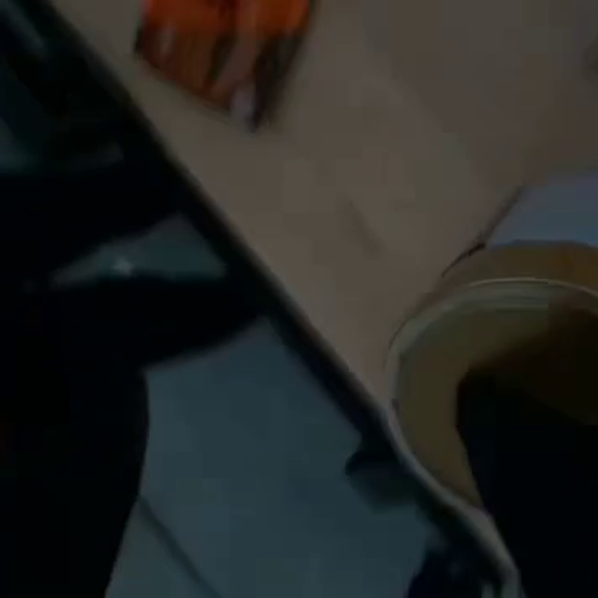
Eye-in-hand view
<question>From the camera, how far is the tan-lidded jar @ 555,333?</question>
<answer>0.088 m</answer>
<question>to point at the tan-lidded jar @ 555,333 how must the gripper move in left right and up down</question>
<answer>right: 0.038 m, up: 0.020 m</answer>
